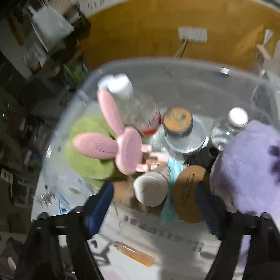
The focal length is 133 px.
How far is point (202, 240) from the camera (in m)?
0.249
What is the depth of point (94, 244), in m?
0.291
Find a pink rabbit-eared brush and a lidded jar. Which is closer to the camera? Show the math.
Pink rabbit-eared brush: at (127, 149), depth ≈ 20.4 cm
Lidded jar: at (178, 120), depth ≈ 23.7 cm
Compare the depths: 20.4 < 23.7
Answer: pink rabbit-eared brush
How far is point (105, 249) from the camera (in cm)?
27.9
